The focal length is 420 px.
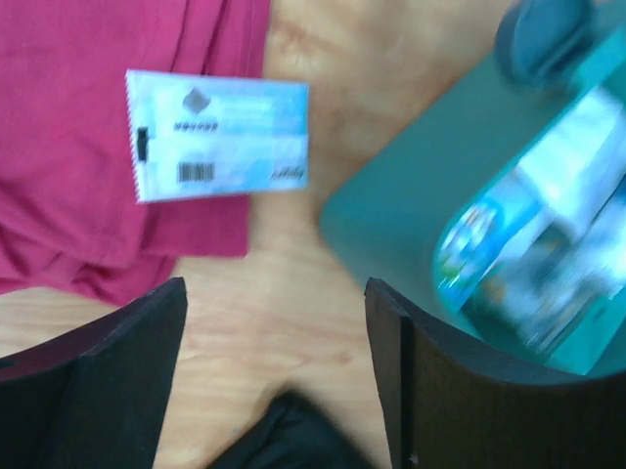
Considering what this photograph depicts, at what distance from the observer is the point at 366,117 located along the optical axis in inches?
10.45

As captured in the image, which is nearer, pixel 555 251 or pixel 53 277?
pixel 53 277

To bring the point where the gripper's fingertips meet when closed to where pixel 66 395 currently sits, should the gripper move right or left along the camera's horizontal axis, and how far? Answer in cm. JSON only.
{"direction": "left", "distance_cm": 2.8}

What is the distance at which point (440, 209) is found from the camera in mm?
160

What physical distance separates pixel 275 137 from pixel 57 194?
11.2 centimetres

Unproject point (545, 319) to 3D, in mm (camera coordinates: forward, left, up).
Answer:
(266, -143, -53)

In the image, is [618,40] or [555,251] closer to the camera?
[618,40]

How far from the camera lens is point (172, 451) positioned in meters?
0.252

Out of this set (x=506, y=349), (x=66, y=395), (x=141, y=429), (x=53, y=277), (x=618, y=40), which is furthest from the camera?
(x=506, y=349)

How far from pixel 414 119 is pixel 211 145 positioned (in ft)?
0.452

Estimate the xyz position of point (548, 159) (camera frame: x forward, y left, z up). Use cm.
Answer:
(24.8, -13.5, 4.3)

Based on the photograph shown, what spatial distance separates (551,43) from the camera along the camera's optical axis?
169mm

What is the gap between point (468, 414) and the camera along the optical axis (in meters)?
0.064

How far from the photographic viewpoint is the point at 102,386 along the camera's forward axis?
8.1 centimetres

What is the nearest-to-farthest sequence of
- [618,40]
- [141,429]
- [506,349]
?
[141,429] → [618,40] → [506,349]

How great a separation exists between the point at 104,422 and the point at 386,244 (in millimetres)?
127

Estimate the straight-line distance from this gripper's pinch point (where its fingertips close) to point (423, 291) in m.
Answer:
0.057

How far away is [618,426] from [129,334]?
0.292ft

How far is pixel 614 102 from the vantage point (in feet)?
0.915

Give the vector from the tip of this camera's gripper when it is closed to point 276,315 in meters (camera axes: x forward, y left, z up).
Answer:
(0.115, 0.010, -0.032)

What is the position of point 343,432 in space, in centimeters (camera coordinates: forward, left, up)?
(29.5, -2.1, -13.8)

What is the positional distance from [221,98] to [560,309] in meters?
0.235

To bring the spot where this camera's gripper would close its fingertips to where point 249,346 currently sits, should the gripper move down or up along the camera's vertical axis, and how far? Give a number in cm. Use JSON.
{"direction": "down", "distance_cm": 5.1}

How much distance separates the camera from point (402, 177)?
209 millimetres

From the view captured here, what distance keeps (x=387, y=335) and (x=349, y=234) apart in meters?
0.109

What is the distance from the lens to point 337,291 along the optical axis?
0.277 m

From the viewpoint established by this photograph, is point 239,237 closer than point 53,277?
No
